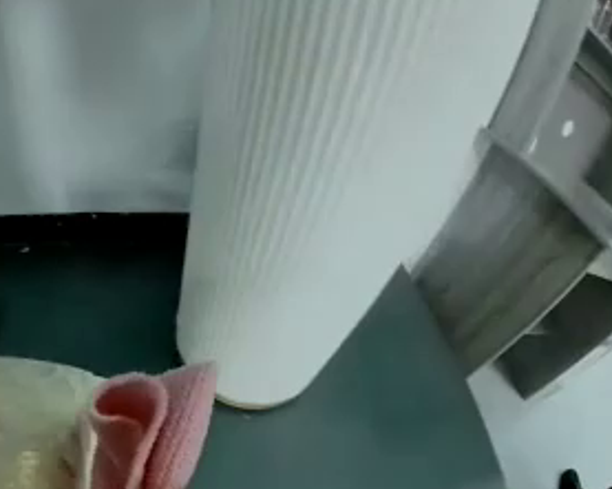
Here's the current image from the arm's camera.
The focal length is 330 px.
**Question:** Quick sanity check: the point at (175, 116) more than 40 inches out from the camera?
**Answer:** no

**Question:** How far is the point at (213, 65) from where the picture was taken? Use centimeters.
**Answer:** Close to 32.5 centimeters.

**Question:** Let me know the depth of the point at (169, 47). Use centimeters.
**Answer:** Estimated at 58.3 centimeters.

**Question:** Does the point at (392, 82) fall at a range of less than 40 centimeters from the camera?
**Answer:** yes

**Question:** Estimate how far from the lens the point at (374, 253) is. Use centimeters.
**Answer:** Somewhere near 37.9 centimeters.

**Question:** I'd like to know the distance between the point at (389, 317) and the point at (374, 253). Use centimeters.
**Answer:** Around 56.2 centimeters, point to point.

